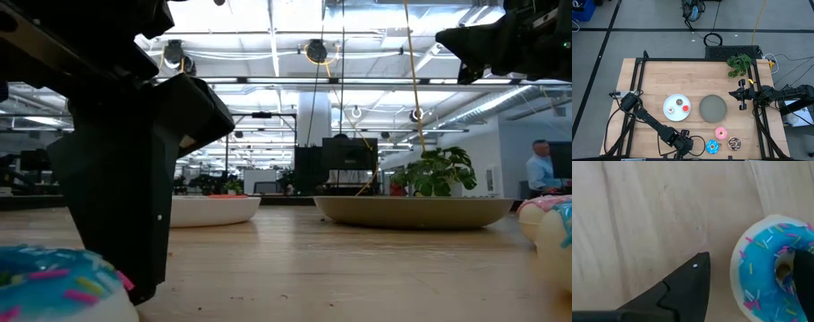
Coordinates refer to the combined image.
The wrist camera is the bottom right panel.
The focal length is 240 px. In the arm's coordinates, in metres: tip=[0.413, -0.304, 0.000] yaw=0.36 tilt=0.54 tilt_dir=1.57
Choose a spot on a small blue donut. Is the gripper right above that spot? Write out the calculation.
Small blue donut: at (781, 273)
Going straight down, the gripper lands at: (749, 257)
Offset right in the image ≈ 0.012 m
Offset up in the image ≈ -0.007 m
Image right, in the arm's axes = (cos(yaw), sin(yaw)) = (cos(0.36), sin(0.36)) = (0.936, 0.352)
Image up, in the arm's axes = (-sin(yaw), cos(yaw)) = (-0.352, 0.936)
Move = offset right × image right + offset up × image up = 0.012 × (0.936, 0.352) + (-0.007) × (-0.352, 0.936) = (0.014, -0.002) m
Target = tip + move = (0.413, -0.304) + (0.014, -0.002) = (0.427, -0.306) m
Length of the move = √(0.014² + (-0.002)²) = 0.014 m
Lined up (within 0.02 m)? 0.014 < 0.02, so yes
